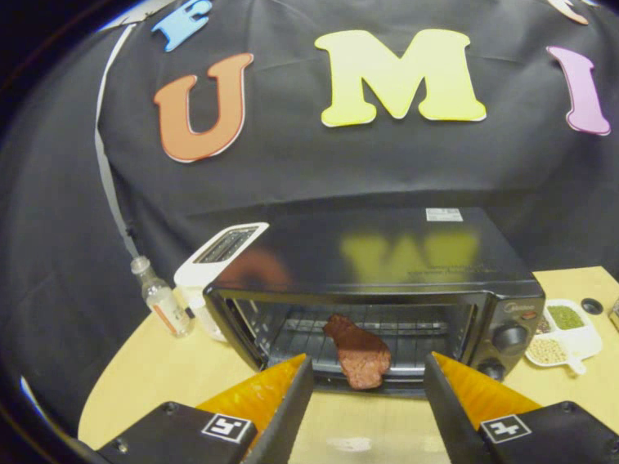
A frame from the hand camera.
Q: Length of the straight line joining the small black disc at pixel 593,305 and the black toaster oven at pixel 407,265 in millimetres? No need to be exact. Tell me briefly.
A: About 443 millimetres apart.
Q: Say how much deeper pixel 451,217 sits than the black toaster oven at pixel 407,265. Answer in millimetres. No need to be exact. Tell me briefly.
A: That's about 93 millimetres.
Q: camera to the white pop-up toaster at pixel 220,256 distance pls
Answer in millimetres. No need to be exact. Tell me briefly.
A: Somewhere near 427 millimetres.
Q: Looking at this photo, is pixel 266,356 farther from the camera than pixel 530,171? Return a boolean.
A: false
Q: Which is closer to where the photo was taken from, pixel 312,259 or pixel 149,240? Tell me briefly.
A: Pixel 312,259 is in front.
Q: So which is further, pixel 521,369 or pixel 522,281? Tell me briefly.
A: The farther one is pixel 521,369.
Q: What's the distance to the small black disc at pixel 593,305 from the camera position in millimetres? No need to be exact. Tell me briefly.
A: It's about 247 millimetres away.
